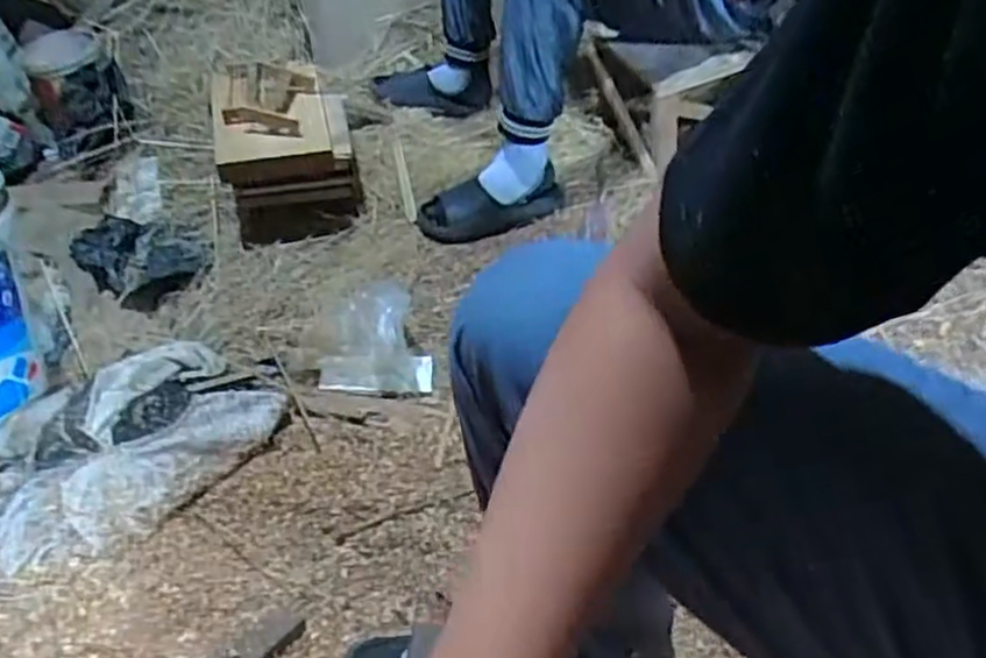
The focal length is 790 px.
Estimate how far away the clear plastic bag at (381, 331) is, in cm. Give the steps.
Endpoints: (380, 281), (380, 397)
True size ≈ 16.9 cm
Size in the image = 397 − 281 = 116 px
Distance from the camera = focal length × true size / size in the image = 790 × 16.9 / 116 = 115.1 cm
